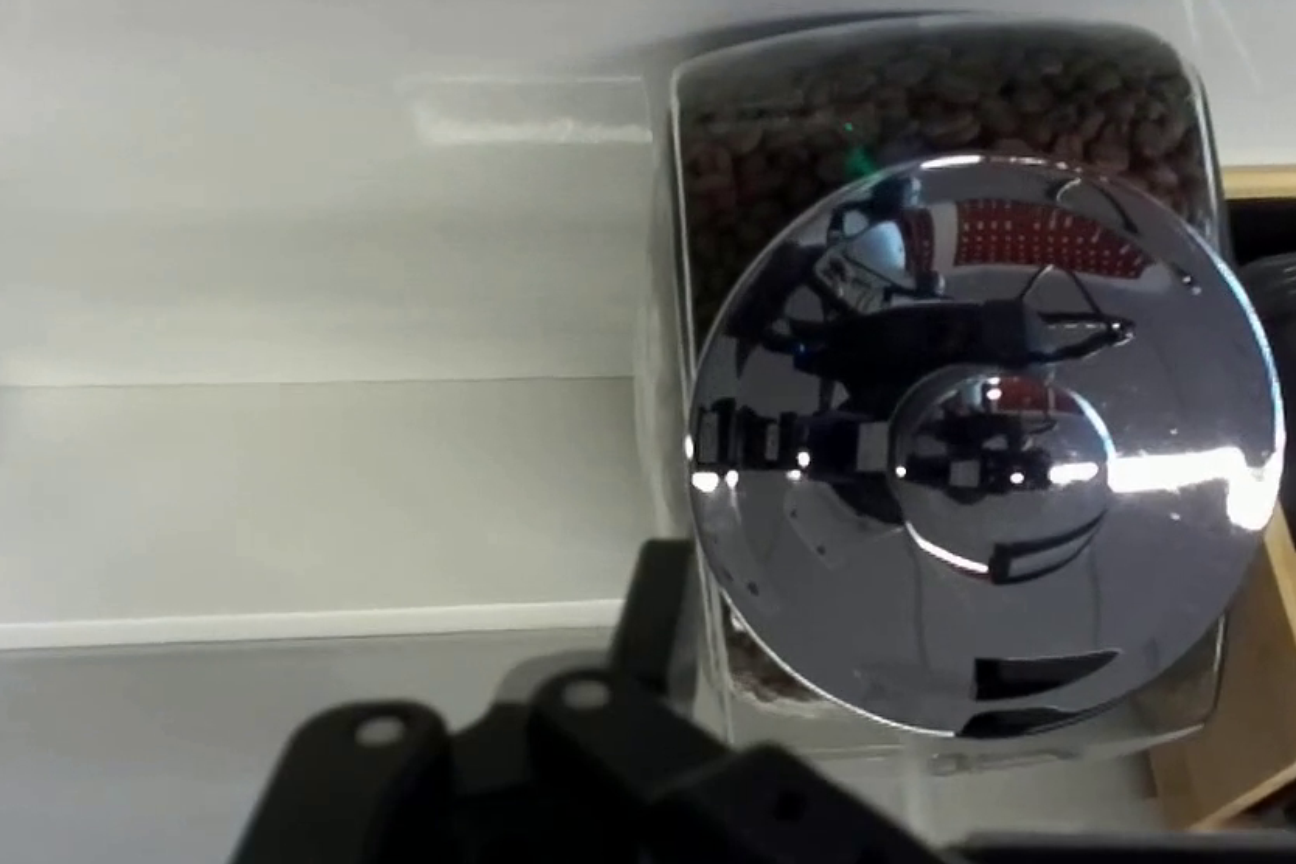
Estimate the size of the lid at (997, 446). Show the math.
Real size ≈ 12.5 cm
Opposite edges: (690, 419), (1278, 472)
Apparent size = √((1278 - 690)² + (472 - 419)²) = 590 px
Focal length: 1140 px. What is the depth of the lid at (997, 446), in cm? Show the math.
Distance from the camera = focal length · real size / apparent size = 1140 · 12.5 / 590 = 24.2 cm
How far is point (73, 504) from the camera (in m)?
0.421
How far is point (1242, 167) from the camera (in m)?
0.391
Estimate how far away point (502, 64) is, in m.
0.331
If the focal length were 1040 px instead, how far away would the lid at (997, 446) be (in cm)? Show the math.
Distance from the camera = focal length · real size / apparent size = 1040 · 12.5 / 590 = 22.0 cm
